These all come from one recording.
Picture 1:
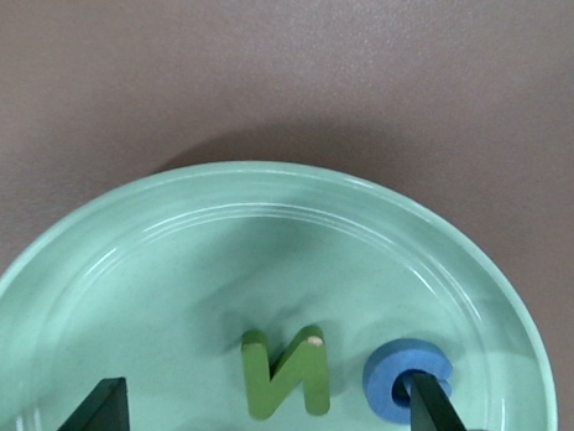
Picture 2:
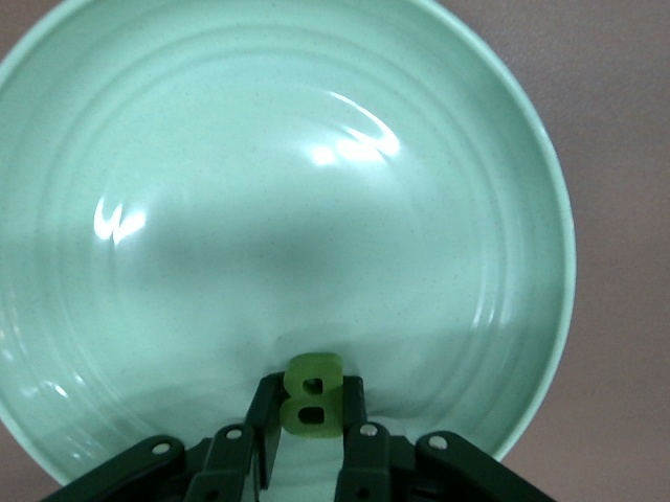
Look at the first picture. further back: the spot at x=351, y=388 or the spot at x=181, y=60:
The spot at x=351, y=388.
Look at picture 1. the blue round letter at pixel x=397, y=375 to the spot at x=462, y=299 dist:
4 cm.
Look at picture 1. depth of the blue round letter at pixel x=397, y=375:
17 cm.
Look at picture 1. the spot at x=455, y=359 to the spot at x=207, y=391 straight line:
9 cm.
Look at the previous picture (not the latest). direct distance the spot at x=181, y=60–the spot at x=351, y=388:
13 cm.
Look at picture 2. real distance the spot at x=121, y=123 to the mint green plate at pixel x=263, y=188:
5 cm.
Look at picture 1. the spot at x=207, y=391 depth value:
18 cm.
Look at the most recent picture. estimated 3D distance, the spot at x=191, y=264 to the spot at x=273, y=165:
5 cm.
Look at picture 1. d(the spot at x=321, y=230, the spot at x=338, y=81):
5 cm.
